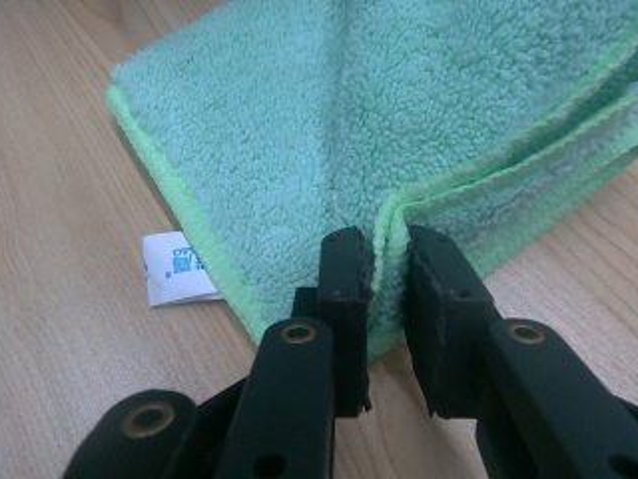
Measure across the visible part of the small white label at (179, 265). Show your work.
Actual size ~ 2.0 cm
Opposite edges: (176, 231), (184, 303)
Size in the image = sqrt((184 - 176)**2 + (303 - 231)**2) = 72 px
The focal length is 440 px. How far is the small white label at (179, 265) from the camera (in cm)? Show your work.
Distance from the camera = focal length * actual size / size in the image = 440 * 2.0 / 72 = 12.2 cm
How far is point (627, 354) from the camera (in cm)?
10.7
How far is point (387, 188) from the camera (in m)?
0.098
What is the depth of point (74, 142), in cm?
15.1
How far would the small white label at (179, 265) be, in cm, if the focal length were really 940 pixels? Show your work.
Distance from the camera = focal length * actual size / size in the image = 940 * 2.0 / 72 = 26.1 cm
